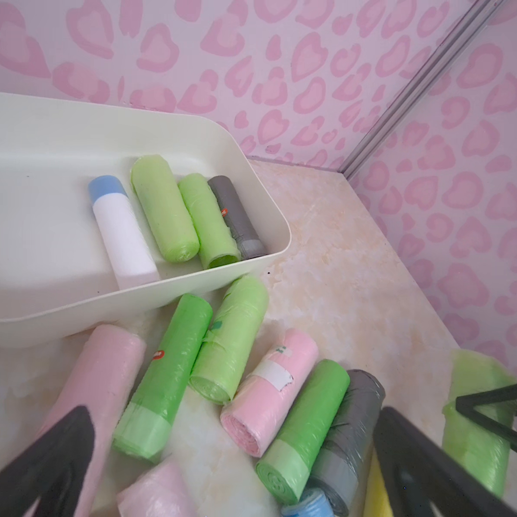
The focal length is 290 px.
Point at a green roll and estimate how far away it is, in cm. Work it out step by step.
Position in the image: (169, 384)
Edge pixels: (147, 368), (185, 387)
Apparent size = √((185 − 147)² + (387 − 368)²) = 42 px
True size ≈ 3.8 cm
Distance from the camera = focal length × true size ÷ apparent size = 290 × 3.8 ÷ 42 = 26.2 cm
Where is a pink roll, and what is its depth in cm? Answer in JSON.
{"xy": [101, 376], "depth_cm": 23.8}
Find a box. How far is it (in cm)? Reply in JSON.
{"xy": [7, 152], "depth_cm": 35.0}
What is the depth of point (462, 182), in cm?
59.6
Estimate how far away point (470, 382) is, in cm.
31.6
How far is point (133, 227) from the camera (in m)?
0.330
